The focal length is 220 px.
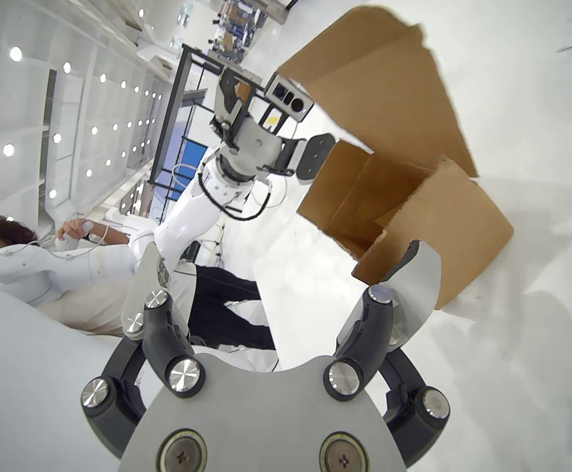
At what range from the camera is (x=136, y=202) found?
5102mm

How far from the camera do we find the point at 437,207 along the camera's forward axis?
112 millimetres

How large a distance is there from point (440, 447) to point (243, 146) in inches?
12.55

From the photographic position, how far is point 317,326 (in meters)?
0.284

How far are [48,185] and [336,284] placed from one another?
5546mm

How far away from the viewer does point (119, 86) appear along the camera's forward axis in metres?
4.442

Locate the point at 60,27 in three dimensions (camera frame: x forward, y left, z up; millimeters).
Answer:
(2873, 3249, 3124)

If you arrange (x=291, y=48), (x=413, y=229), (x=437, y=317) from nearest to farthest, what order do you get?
(x=413, y=229) → (x=437, y=317) → (x=291, y=48)

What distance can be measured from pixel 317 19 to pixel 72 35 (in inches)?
155.67

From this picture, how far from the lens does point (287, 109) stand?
0.958ft

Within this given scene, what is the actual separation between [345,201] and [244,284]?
94.5 cm

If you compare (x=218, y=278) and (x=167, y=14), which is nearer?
(x=218, y=278)

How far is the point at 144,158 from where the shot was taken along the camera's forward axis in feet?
18.574

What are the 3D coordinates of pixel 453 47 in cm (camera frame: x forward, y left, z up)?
(19.7, -19.1, 19.0)

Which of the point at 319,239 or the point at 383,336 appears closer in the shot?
the point at 383,336

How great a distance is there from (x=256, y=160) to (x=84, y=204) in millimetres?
6049

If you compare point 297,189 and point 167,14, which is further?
point 167,14

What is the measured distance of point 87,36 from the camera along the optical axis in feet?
10.939

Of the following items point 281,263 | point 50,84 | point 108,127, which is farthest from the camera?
point 108,127

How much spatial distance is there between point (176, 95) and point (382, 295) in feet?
4.656

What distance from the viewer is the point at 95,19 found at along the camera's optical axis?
10.557 feet

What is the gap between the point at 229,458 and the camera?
43mm

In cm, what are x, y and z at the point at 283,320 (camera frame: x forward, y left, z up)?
(36.2, -1.7, -15.6)
